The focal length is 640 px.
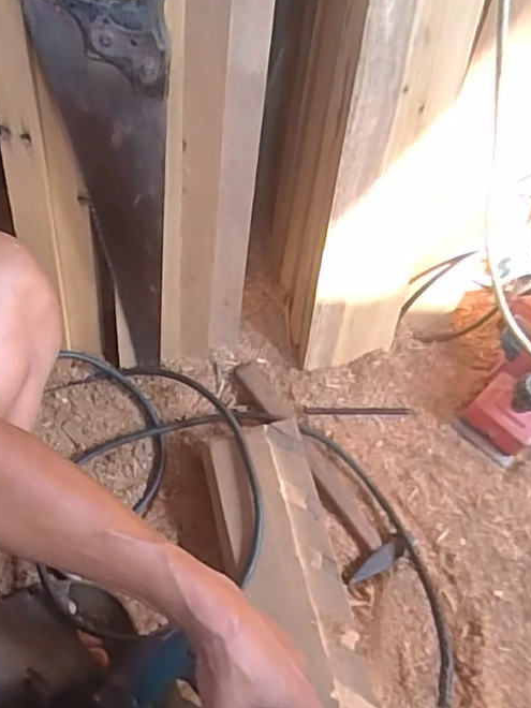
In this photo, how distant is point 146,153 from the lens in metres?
0.572

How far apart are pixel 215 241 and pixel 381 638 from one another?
0.457 meters

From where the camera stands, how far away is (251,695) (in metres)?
0.427

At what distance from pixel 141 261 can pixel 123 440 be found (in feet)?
0.716

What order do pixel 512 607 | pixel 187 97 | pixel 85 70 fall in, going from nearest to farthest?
pixel 85 70 < pixel 187 97 < pixel 512 607

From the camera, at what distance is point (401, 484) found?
782mm

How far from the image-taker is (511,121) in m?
1.002

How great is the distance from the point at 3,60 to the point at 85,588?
0.513 m

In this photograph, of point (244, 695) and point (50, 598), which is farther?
point (50, 598)

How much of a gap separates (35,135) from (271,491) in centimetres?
42.6

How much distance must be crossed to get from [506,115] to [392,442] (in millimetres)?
529

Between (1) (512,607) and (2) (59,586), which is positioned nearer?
(2) (59,586)

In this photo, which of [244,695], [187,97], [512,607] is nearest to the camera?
[244,695]

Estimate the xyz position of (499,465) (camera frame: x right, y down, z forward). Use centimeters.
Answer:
(26.8, 13.3, 80.2)

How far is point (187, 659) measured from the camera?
1.572ft

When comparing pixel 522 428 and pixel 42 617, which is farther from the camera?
pixel 522 428

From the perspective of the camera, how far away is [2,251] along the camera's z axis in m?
0.466

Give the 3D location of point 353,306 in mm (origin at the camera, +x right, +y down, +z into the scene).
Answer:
(97, -54, 776)

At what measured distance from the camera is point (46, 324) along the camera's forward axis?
0.498 metres

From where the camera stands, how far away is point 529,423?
78.6 cm

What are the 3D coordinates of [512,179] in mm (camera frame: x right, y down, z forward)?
(350, -253, 1012)

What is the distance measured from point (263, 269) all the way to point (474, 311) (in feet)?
0.948

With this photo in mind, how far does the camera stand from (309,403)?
0.797 meters
